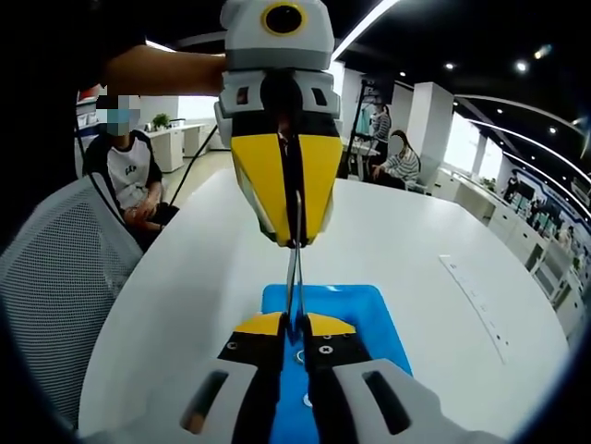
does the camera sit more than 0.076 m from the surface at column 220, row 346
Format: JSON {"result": true}
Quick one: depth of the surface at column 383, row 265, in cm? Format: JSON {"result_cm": 31.0}
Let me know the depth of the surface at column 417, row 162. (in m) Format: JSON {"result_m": 1.772}
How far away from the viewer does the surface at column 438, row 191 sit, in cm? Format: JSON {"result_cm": 268.8}
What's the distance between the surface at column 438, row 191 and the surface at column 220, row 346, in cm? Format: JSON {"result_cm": 363.4}
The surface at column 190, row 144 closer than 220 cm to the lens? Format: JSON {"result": false}
